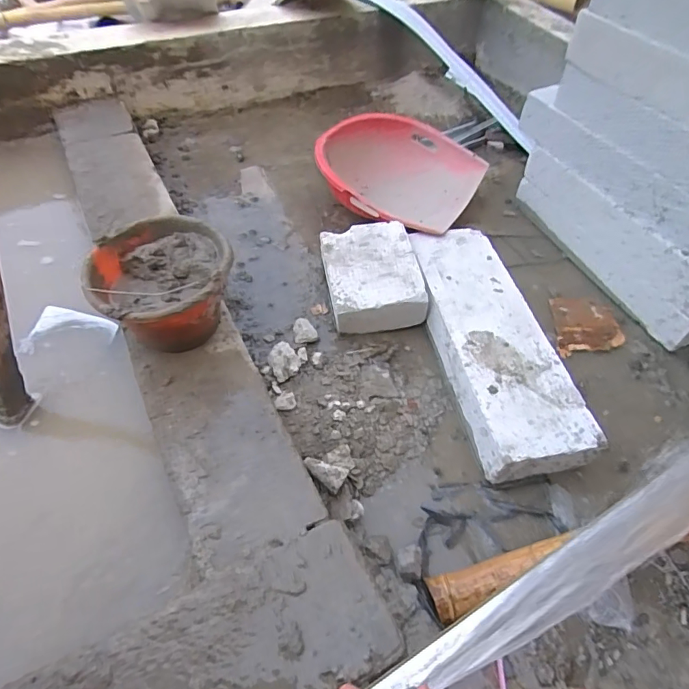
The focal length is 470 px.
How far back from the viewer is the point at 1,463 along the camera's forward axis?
0.821 meters

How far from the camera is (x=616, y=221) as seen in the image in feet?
3.683

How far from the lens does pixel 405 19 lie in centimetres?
186.6

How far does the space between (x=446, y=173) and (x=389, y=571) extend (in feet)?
3.539

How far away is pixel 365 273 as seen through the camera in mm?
1021

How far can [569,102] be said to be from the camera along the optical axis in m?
1.153

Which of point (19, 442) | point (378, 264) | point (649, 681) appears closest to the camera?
point (649, 681)

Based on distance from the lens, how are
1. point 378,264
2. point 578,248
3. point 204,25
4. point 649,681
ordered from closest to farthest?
1. point 649,681
2. point 378,264
3. point 578,248
4. point 204,25

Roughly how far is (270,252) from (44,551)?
0.797m

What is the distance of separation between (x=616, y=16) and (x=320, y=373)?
0.986 m

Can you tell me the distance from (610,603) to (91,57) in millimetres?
1887

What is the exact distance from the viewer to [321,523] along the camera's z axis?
703 millimetres

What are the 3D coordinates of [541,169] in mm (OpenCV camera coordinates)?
(550, -489, 1305)

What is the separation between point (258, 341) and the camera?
3.349ft

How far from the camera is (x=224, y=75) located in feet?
5.361

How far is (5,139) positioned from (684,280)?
1907 millimetres

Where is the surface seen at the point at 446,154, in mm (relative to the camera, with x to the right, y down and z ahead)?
(313, -582, 1426)

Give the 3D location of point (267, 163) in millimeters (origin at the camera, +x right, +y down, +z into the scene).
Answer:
(-241, -569, 1460)

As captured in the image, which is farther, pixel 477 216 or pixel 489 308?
pixel 477 216

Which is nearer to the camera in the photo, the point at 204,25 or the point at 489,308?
the point at 489,308

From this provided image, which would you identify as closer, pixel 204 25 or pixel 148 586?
pixel 148 586

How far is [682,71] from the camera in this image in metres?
0.894

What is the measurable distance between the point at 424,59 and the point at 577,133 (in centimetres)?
105.6
